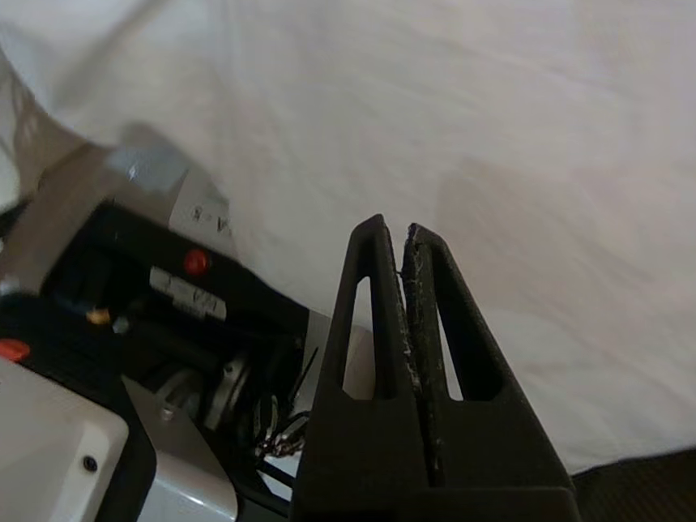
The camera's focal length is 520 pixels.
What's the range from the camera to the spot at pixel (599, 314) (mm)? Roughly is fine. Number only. 196
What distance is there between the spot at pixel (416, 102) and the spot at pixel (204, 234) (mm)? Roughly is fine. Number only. 484
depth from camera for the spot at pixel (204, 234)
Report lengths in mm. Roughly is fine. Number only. 623
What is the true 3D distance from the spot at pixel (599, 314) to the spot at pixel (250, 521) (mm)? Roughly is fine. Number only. 225
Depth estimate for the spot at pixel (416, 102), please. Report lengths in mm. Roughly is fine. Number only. 180
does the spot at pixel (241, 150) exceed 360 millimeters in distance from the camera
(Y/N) N
